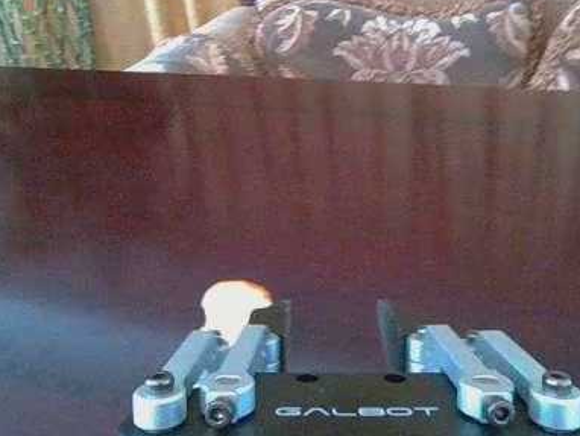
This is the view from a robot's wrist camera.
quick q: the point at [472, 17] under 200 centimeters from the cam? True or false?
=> true
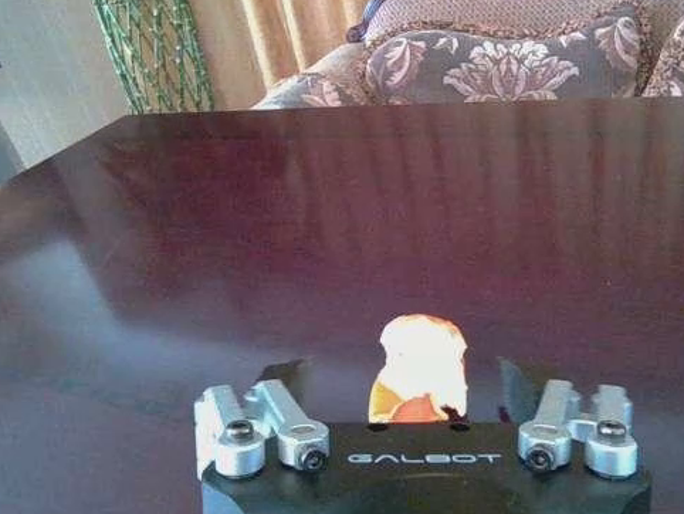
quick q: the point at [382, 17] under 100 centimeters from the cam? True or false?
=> false
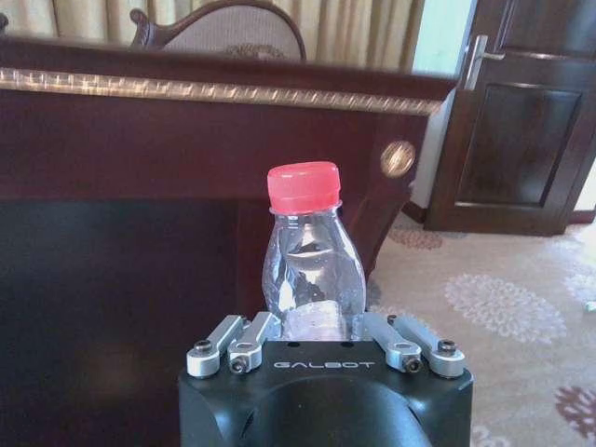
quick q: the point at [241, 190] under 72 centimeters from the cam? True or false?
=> true
